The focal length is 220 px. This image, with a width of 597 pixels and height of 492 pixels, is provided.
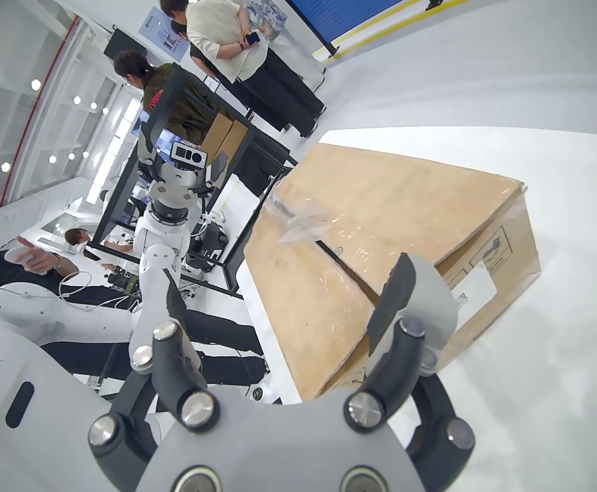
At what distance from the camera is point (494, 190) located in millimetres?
153

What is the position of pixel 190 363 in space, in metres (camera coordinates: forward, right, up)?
(0.071, -0.035, -0.039)

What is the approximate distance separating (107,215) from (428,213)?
1.00 meters

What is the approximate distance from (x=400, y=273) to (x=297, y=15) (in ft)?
12.20

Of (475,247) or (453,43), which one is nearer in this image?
(475,247)

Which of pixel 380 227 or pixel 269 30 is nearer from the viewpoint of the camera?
pixel 380 227

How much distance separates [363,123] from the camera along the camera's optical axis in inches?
65.52

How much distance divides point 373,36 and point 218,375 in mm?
3131

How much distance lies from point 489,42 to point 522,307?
67.73 inches

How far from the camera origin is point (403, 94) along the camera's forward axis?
58.66 inches

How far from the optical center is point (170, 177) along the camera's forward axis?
35.4 centimetres

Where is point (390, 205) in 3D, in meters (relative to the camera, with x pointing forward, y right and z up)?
(0.213, 0.087, 0.035)

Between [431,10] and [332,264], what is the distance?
8.350 feet

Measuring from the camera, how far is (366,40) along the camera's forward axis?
225.9 centimetres

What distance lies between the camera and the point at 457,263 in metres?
0.16

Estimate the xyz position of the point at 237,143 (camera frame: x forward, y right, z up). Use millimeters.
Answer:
(917, -252, 407)

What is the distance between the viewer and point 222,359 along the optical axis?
3.229 ft

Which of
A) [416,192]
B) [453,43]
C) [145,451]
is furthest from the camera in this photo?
[453,43]

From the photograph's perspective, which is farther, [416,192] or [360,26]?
[360,26]

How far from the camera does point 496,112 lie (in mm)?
955

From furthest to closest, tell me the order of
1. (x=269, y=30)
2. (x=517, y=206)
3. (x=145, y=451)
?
1. (x=269, y=30)
2. (x=517, y=206)
3. (x=145, y=451)

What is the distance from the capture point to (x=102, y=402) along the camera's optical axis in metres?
0.39

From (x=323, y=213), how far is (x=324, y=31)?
3458 millimetres
